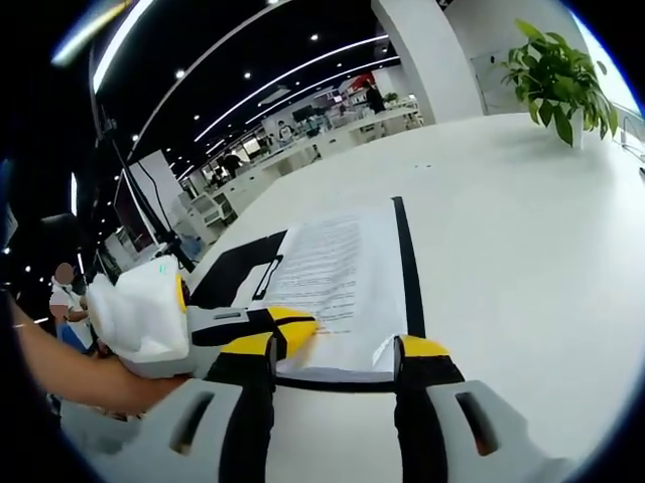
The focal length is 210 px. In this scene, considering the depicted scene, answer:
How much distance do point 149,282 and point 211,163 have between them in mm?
5996

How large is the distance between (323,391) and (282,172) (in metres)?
3.10

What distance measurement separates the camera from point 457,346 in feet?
0.45

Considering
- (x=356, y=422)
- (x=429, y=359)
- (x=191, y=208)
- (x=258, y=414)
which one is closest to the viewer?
(x=258, y=414)

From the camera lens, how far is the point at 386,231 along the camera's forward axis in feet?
0.94

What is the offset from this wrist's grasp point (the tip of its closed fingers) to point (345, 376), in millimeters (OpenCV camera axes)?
(8, 47, 27)

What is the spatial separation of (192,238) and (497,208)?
4.07 meters

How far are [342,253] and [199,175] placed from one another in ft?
19.57

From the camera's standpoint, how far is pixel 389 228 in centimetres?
29.0

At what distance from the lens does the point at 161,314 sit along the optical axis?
0.10 meters

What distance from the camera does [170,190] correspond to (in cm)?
341.2

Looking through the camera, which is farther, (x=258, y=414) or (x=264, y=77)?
(x=264, y=77)

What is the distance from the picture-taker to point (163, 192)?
10.592 ft

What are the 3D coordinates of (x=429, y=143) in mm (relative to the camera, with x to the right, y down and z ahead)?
(318, -333, 577)

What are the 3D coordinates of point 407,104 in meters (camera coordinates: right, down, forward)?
(1.755, -3.275, 3.869)

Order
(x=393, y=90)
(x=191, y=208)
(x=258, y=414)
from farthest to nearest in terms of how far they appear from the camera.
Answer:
(x=393, y=90) → (x=191, y=208) → (x=258, y=414)

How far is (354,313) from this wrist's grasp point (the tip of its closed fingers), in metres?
0.07

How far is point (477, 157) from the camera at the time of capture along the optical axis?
1.229 feet

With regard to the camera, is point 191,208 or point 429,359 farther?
point 191,208

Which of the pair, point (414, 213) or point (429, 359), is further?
point (414, 213)

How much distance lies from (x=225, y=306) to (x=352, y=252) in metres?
0.24

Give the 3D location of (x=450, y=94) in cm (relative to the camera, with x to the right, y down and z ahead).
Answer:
(143.5, -182.9, 175.7)

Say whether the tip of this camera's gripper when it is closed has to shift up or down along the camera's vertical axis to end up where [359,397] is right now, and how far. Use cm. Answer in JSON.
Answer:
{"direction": "down", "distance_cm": 6.1}

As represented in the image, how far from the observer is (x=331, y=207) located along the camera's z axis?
1.522ft

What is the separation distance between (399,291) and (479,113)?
296.9 cm

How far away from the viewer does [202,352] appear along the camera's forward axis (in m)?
0.13

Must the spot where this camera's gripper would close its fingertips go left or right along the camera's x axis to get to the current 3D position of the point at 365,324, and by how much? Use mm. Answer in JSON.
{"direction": "right", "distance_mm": 27}
